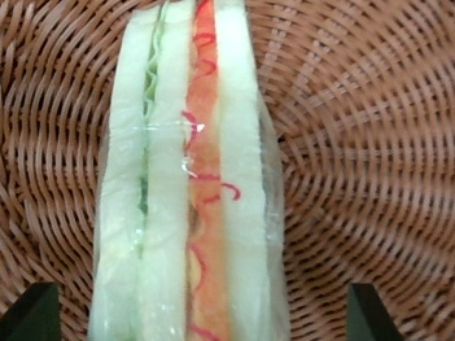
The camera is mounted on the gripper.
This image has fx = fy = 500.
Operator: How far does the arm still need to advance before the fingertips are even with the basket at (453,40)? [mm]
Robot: 60 mm.
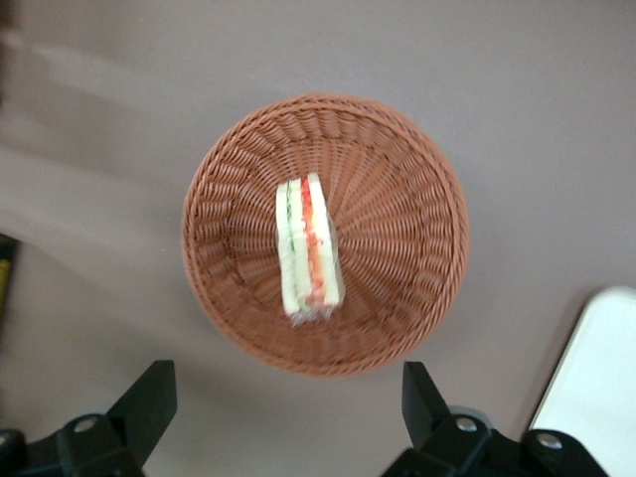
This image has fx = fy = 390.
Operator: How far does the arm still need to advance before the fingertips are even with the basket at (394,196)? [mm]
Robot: 273 mm.
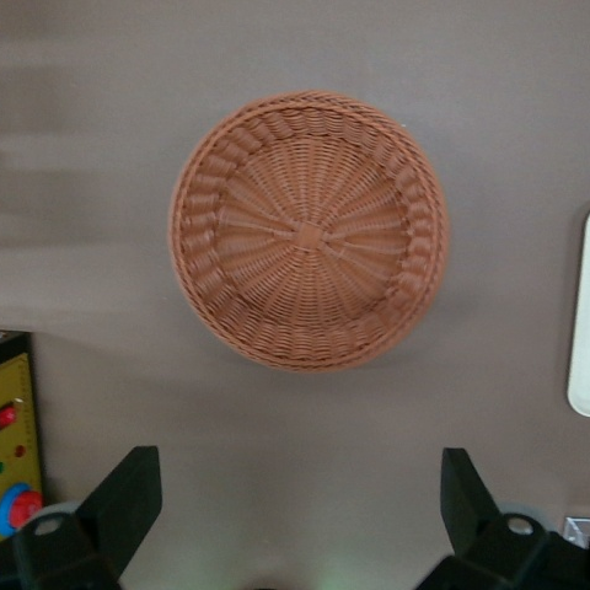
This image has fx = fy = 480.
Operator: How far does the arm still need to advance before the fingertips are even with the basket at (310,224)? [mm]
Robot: 397 mm.
